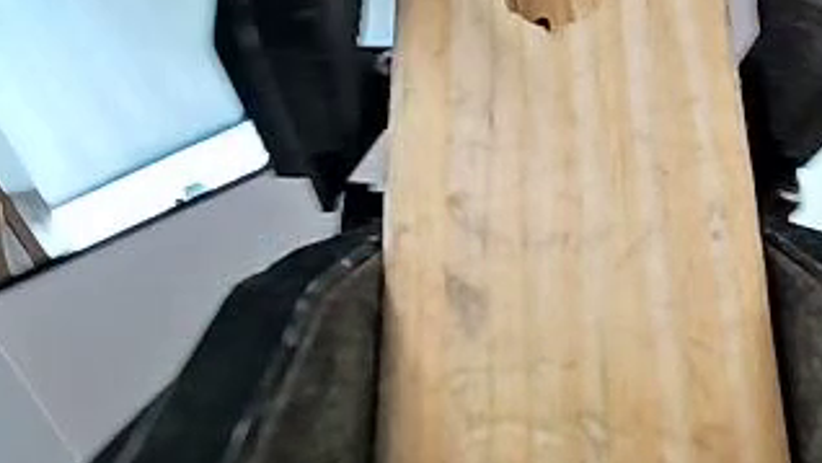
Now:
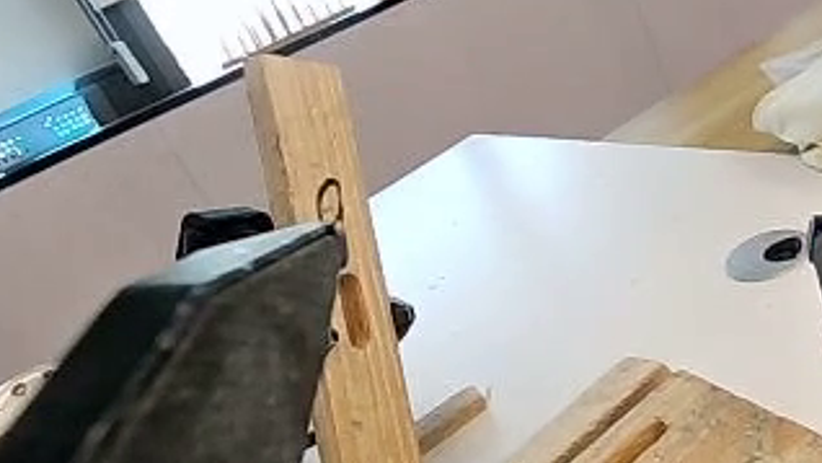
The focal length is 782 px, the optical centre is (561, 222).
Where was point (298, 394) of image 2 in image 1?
on the gripper
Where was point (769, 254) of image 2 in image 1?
out of view
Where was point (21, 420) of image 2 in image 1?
on the gripper
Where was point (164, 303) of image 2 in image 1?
on the gripper
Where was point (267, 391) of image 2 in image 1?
on the gripper
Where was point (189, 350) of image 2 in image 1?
on the gripper
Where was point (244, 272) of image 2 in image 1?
on the gripper
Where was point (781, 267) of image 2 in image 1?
out of view
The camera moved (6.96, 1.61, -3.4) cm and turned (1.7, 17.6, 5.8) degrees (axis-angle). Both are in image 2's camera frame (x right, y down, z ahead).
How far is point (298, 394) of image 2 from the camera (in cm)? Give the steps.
Match in image 1: it moves with the camera, so can't triangulate
Estimated depth ~ 8.8 cm
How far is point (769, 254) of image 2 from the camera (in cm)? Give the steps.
Match in image 1: out of view, so can't triangulate
Estimated depth ~ 54.0 cm
